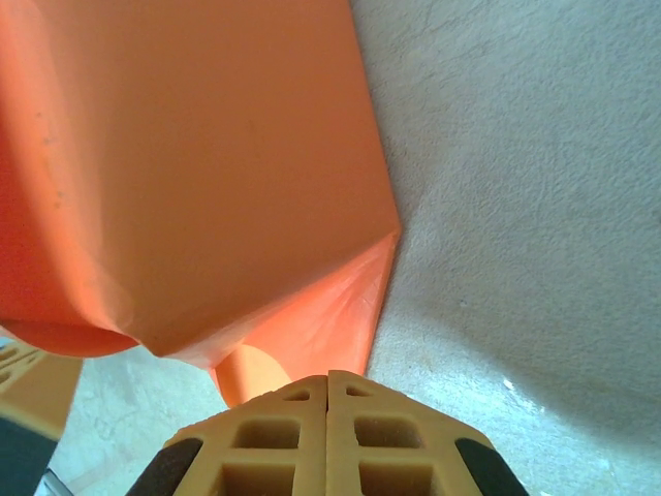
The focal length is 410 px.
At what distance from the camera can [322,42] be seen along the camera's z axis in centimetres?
8.7

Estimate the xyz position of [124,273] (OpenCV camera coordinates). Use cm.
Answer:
(-3.2, 0.4, 6.3)

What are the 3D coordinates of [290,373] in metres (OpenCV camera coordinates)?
(-0.013, 0.045, 0.142)

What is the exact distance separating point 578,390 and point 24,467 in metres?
0.221

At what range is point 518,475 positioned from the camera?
9.7 cm

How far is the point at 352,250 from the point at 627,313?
2.16 inches

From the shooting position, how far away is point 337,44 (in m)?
0.090

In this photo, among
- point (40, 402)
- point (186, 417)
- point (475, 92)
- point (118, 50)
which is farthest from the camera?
point (186, 417)

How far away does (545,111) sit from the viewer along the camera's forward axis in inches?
3.02

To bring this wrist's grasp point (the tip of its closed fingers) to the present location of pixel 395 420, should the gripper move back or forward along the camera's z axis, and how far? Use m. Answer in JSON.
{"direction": "back", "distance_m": 0.022}

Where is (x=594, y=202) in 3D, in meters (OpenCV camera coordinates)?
(0.049, -0.008, 0.075)

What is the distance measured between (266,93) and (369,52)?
0.036m

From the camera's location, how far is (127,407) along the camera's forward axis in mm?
278

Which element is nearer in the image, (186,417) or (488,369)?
(488,369)

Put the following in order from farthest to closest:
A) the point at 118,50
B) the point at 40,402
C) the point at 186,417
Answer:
the point at 186,417, the point at 40,402, the point at 118,50

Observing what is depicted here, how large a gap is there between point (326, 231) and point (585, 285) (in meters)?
0.053

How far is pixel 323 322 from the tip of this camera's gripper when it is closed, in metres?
0.029

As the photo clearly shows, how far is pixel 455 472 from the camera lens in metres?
0.056

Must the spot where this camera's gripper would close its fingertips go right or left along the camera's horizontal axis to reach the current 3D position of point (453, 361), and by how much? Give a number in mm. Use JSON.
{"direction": "right", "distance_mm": 31}

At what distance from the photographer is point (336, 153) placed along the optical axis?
0.089 meters

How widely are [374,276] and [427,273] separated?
14 millimetres

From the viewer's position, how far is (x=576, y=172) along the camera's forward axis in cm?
7.6

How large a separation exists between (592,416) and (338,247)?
0.208ft

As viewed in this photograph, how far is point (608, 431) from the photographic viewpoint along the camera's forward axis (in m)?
0.081

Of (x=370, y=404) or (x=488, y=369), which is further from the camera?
(x=488, y=369)

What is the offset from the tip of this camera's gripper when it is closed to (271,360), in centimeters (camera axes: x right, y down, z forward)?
(-2.1, 0.7, 5.2)

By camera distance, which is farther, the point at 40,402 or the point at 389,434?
the point at 40,402
